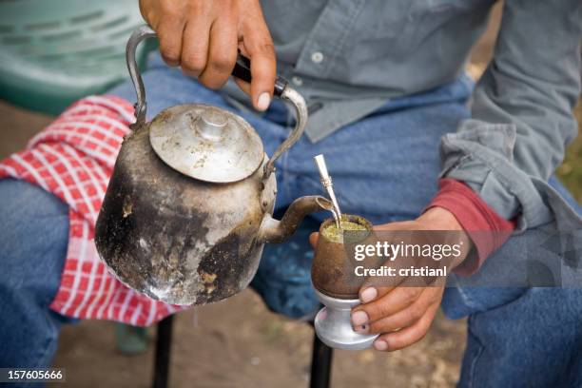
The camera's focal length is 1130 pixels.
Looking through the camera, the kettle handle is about 49.4 inches away.
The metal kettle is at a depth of 45.1 inches.
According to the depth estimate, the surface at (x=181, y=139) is 45.5 inches from the camera.
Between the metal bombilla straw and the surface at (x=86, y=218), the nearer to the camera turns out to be the metal bombilla straw.
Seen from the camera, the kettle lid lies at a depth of 45.4 inches.
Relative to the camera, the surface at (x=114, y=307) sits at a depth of 56.2 inches.
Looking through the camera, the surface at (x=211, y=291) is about 47.3 inches away.
